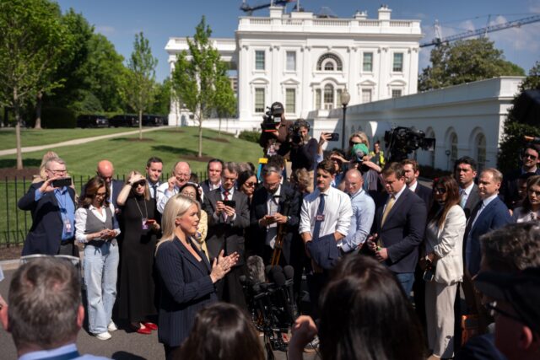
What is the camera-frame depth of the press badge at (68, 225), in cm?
483.6
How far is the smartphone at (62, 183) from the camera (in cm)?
450.0
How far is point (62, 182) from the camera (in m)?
4.495
